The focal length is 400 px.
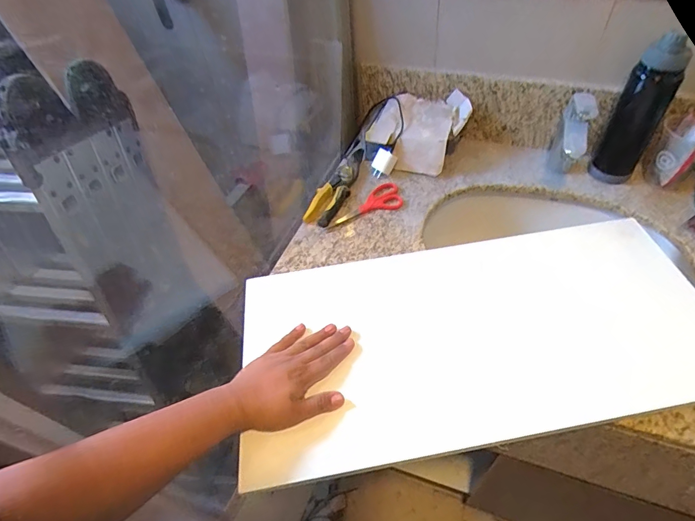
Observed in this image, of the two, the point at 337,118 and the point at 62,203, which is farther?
the point at 337,118

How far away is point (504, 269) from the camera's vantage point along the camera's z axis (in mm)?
615

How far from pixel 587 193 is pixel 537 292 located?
30.6 centimetres

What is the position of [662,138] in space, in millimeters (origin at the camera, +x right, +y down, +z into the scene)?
(604, -233, 721)

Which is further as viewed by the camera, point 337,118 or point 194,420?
point 337,118

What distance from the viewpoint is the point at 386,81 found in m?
0.889

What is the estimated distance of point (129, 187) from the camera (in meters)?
0.812

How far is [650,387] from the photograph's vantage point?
47.9 centimetres

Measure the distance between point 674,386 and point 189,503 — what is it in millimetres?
760

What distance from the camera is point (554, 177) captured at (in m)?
0.808

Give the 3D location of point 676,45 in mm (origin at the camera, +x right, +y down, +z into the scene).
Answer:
(527, -344, 600)

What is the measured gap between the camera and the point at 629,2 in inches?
25.31

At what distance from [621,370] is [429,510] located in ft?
3.049

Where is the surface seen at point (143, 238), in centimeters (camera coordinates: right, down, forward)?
(-43.3, -4.7, 88.3)

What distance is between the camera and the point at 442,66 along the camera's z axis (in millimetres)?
833

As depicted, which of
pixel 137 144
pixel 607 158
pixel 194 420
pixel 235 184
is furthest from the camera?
pixel 235 184

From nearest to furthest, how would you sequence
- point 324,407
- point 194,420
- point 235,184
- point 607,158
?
point 194,420 → point 324,407 → point 607,158 → point 235,184

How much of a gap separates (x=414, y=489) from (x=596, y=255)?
955 mm

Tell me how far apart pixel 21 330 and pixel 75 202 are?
395 mm

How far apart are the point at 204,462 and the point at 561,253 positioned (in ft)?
2.325

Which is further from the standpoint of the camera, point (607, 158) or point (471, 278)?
point (607, 158)

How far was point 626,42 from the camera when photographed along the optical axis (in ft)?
2.219

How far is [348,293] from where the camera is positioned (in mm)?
645
